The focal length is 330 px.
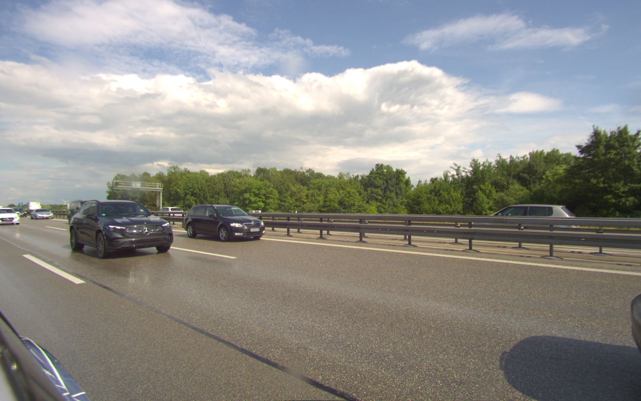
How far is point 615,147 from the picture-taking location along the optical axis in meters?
27.0

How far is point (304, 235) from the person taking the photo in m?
16.6

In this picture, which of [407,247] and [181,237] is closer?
[407,247]

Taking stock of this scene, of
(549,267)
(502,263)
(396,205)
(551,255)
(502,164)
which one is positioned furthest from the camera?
(502,164)

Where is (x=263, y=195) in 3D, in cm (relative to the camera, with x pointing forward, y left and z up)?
(7418, 1164, 76)

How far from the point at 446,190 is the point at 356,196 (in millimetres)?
15331

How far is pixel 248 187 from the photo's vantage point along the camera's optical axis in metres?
69.3

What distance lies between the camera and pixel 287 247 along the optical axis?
1116 centimetres

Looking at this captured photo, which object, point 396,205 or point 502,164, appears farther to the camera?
point 502,164

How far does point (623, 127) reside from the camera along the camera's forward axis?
27.0 meters

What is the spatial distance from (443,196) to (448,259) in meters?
48.4

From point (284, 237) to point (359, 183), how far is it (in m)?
57.5

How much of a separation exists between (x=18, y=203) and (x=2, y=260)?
291ft

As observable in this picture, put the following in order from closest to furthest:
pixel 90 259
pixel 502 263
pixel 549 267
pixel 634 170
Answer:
pixel 549 267 → pixel 502 263 → pixel 90 259 → pixel 634 170

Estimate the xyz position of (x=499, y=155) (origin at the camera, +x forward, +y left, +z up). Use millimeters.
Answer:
(68236, -37798, 8815)

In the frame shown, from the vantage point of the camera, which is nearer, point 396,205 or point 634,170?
point 634,170

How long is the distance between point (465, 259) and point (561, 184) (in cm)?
2864

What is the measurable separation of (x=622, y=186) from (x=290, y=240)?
2754cm

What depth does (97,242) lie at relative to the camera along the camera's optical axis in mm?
9414

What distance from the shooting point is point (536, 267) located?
724 cm

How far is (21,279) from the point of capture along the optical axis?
6.87 metres

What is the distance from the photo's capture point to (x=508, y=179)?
49.0 meters

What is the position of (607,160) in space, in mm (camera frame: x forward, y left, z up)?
(26055, -22826, 2944)
